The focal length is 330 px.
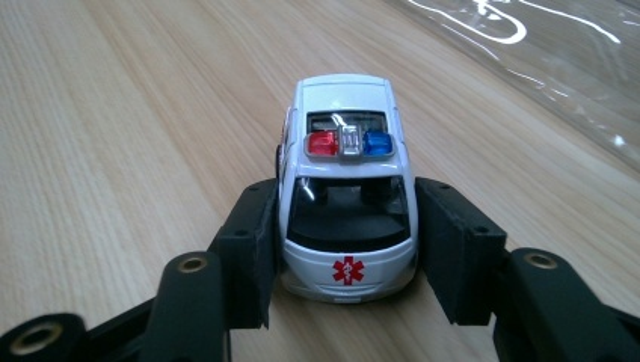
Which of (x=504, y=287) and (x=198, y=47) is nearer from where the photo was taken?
(x=504, y=287)

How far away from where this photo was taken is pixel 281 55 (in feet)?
0.533

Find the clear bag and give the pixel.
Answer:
(544, 68)

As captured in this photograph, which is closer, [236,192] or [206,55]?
[236,192]

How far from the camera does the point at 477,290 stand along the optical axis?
71 millimetres

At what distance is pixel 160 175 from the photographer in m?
0.126

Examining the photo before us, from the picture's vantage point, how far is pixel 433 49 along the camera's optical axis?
0.537ft

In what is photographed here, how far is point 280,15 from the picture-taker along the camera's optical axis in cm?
17.9

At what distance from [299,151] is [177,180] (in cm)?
6.4

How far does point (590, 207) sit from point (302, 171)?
10.9cm

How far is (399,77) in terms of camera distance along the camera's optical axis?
153 mm

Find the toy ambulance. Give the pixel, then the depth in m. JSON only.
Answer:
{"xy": [346, 198], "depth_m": 0.084}

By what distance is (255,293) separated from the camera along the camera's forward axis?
7.0 cm

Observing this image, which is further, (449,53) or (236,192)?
(449,53)

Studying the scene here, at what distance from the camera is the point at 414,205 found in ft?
0.273

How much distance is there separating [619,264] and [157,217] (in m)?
0.157

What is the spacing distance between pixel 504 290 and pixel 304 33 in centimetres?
15.1

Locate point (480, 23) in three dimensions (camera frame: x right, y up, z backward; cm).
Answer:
(8.7, 8.5, -17.4)

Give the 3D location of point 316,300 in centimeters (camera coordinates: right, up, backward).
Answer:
(-0.1, -3.6, -9.8)
